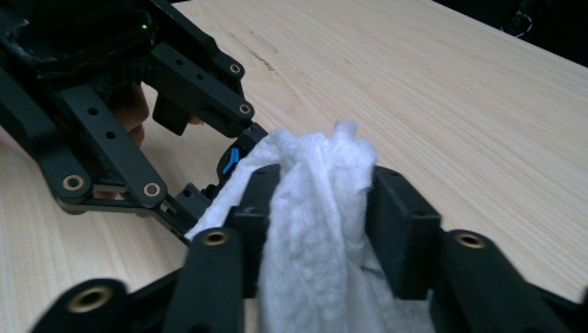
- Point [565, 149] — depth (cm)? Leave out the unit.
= 25.6
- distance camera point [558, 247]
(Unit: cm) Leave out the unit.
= 19.0
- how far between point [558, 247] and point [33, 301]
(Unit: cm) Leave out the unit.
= 29.9
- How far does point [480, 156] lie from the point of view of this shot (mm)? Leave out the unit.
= 241
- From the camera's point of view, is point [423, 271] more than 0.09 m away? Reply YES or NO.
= NO
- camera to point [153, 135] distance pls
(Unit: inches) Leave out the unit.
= 9.0
